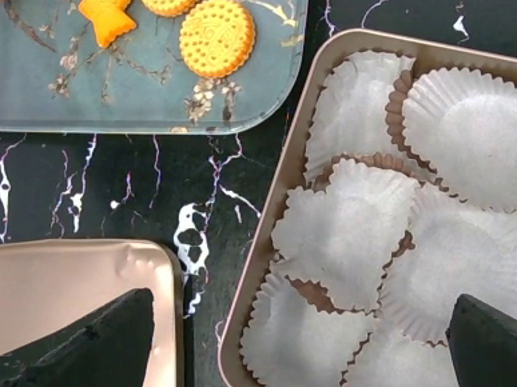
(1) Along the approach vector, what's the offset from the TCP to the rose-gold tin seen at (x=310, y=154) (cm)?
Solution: about 12.9 centimetres
